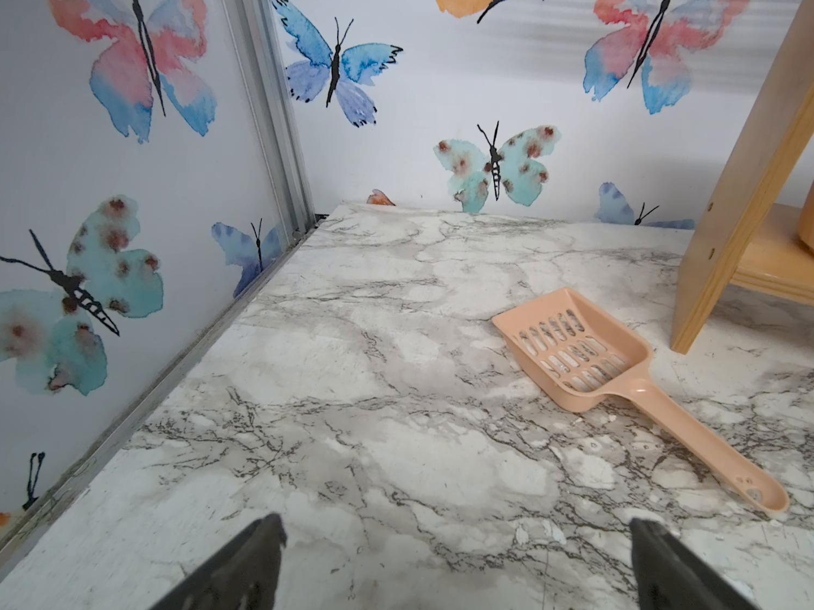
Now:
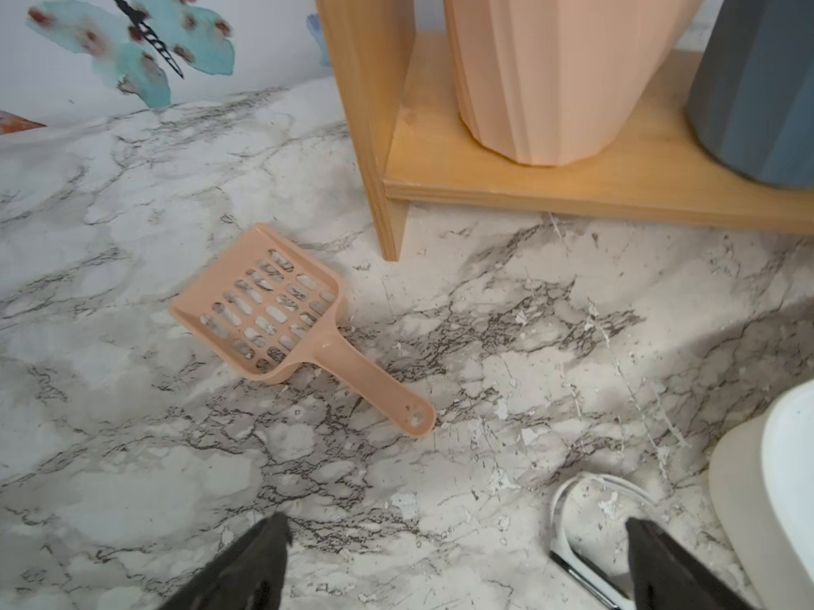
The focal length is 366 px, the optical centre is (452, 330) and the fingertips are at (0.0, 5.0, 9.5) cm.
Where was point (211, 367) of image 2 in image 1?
[507, 379]
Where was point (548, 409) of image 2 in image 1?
out of view
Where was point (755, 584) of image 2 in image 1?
out of view
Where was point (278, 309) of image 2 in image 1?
[569, 355]
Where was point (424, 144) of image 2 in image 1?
[766, 253]
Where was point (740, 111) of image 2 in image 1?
out of view
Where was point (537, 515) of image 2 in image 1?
out of view
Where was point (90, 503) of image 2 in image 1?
[392, 446]
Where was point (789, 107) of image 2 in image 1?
out of view
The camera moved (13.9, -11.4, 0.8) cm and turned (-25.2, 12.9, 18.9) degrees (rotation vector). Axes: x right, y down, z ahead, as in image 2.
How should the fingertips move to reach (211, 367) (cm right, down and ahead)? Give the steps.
Match in image 1: (507, 379)
Lens distortion: small
Without the rotation = (507, 379) rotated by (25.2, -12.9, -18.9) degrees = (411, 209)
Shift in x = 411 − 211 = 200 px
Pixels from centre = 411 − 452 = -41 px
Depth = (focal length × move right − pixels from centre × move ahead) / shift = (366 × 13.9 − (-41) × 0.8) / 200 = (5087.4 − (-32.8)) / 200 = 5120.2 / 200 = 25.6 cm
Right of the camera = (x − centre x) × depth / focal length = (211 − 452) × 25.6 / 366 = -16.9 cm
Down from the camera = (y − centre y) × depth / focal length = (367 − 330) × 25.6 / 366 = 2.6 cm
From the fingertips = (right, down, depth) − fingertips = (-16.9, 2.6, 25.6) − (0.0, 5.0, 9.5) = (-16.9, -2.4, 16.1) cm
Would the fingertips close on that exact spot? no
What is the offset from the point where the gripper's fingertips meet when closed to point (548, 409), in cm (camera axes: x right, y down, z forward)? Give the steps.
Match in image 1: out of view, so can't triangulate
Depth ≈ 24.4 cm
Right of the camera ≈ 6.4 cm
Down from the camera ≈ 4.9 cm
From the fingertips = (right, down, depth) − fingertips = (6.4, 4.9, 24.4) − (0.0, 5.0, 9.5) = (6.4, -0.1, 14.9) cm
Would the fingertips close on that exact spot? no
